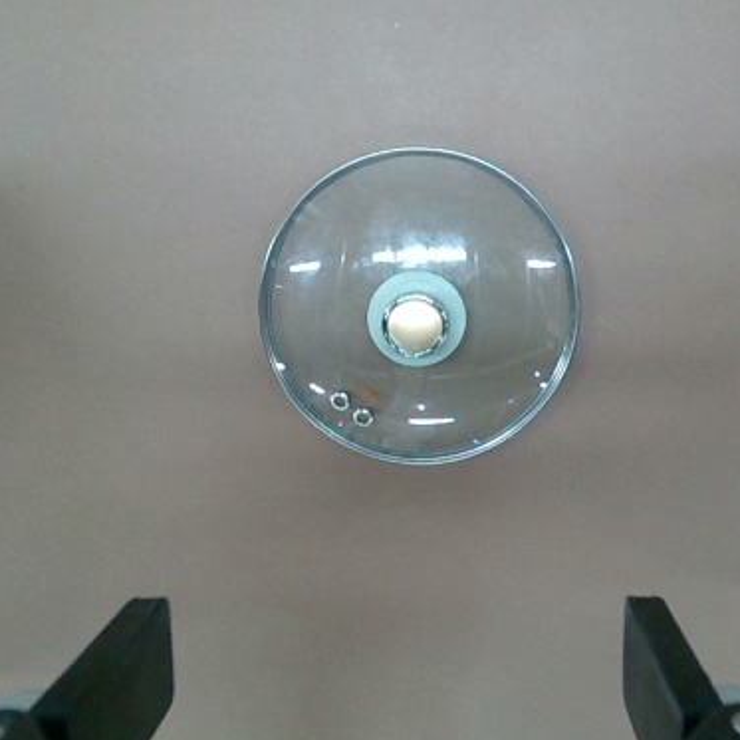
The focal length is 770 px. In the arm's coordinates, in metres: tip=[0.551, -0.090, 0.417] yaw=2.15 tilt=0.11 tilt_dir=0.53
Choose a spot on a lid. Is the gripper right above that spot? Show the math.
Lid: pixel (417, 304)
Spot straight below the gripper: (436, 308)
Error right in the image ≈ -0.013 m
Error up in the image ≈ 0.002 m
Image right, in the arm's axes = (cos(yaw), sin(yaw)) = (cos(2.15), sin(2.15)) = (-0.547, 0.837)
Image up, in the arm's axes = (-sin(yaw), cos(yaw)) = (-0.837, -0.547)
Move = error right × image right + error up × image up = -0.013 × (-0.547, 0.837) + 0.002 × (-0.837, -0.547) = (0.005, -0.012) m
Target = tip + move = (0.551, -0.090) + (0.005, -0.012) = (0.556, -0.102) m
Distance to move = √(0.005² + (-0.012)²) = 0.013 m
Lined up (within 0.02 m)? 0.013 < 0.02, so yes
